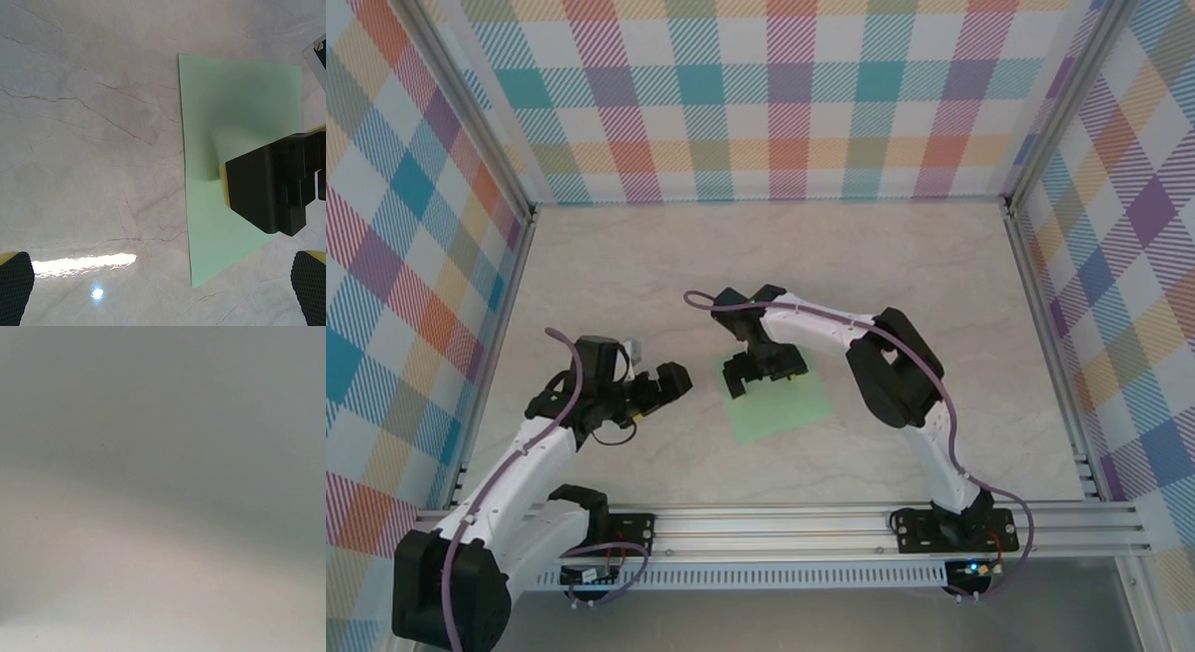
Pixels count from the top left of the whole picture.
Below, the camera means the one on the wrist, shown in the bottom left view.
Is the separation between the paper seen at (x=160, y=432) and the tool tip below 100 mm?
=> Yes.
